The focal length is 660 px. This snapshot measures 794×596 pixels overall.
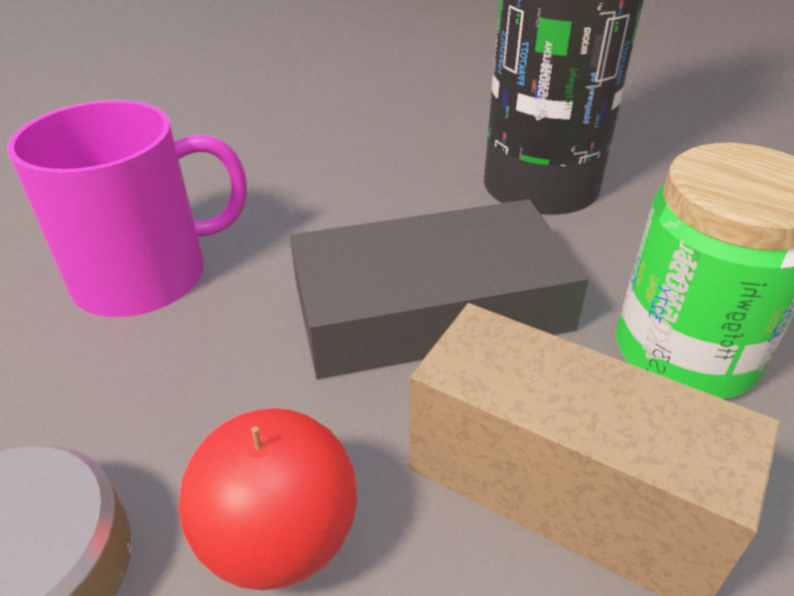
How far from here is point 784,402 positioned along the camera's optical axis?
342 millimetres

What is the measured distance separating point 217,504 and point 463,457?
10.4cm

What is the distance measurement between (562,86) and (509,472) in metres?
0.25

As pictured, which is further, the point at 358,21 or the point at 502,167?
the point at 358,21

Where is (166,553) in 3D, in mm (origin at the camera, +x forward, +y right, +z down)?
(281, -98, 108)

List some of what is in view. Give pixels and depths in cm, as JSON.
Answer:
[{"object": "jar", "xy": [714, 270], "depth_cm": 29.0}]

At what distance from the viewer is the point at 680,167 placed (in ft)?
1.00

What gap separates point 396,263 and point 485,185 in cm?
16.3

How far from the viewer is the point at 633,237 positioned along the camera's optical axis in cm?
45.2

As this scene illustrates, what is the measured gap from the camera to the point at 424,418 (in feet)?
0.92

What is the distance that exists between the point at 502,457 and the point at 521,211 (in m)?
0.18

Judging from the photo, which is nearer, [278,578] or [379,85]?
[278,578]

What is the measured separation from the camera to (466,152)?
0.54 meters

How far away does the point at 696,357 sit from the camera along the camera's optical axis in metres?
0.32

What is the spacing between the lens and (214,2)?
0.84 m

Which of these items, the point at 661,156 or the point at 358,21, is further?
the point at 358,21

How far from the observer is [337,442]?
10.46 inches

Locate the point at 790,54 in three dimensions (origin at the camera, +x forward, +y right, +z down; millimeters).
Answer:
(699, 415, -257)
